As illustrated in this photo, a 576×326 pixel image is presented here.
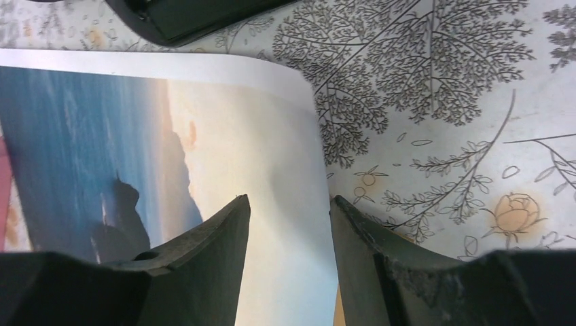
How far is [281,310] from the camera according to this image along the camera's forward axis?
208 mm

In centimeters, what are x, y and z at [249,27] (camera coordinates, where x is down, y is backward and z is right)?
(-7.9, -16.6, -2.3)

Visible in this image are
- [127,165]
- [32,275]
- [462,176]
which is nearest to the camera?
[32,275]

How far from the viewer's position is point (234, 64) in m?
0.176

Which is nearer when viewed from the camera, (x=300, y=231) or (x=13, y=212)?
(x=300, y=231)

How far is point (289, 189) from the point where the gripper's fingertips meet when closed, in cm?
3.1

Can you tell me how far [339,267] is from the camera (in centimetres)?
12.5

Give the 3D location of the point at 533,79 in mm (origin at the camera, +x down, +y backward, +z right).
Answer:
(-35, -118, 98)

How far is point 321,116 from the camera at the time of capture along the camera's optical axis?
0.161 m

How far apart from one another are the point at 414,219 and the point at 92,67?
0.262 metres

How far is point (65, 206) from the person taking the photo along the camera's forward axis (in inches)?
12.12

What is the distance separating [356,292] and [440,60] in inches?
4.16

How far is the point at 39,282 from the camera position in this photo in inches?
1.25

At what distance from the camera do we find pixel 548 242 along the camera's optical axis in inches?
5.11

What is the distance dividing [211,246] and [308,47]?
115 millimetres

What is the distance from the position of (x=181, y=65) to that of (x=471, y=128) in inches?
6.86

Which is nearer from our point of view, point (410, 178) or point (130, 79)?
point (410, 178)

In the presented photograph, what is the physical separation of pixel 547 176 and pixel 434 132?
48 millimetres

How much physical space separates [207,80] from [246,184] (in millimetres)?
71

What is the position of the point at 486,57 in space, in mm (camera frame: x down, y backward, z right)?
(-46, -122, 83)

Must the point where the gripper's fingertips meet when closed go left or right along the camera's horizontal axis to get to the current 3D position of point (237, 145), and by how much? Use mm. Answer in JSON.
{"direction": "left", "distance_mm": 33}

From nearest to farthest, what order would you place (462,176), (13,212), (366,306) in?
(366,306) → (462,176) → (13,212)

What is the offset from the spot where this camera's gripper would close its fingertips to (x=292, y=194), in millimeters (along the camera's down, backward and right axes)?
(-1, -30, 2)

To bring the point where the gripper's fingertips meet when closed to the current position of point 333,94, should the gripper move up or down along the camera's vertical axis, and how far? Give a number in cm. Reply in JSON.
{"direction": "up", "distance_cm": 5.6}

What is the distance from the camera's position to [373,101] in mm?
147

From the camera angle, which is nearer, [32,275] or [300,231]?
[32,275]

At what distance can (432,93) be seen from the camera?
135mm
